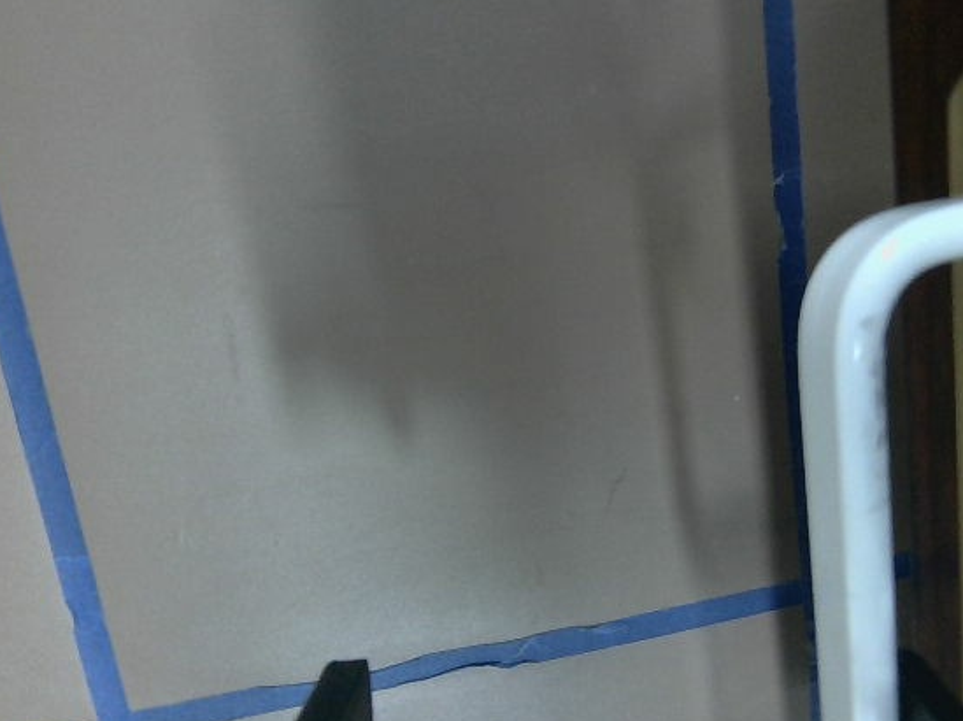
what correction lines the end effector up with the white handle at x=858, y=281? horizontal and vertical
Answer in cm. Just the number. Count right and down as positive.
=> 4.3, -7.7
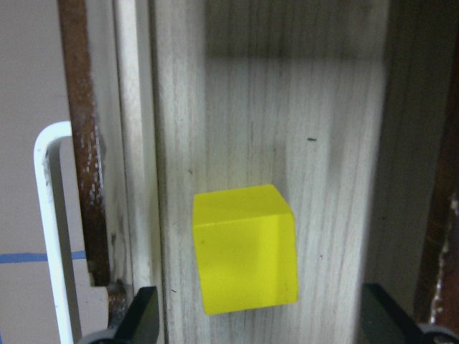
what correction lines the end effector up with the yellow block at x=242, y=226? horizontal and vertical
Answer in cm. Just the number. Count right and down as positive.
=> -0.7, -3.2
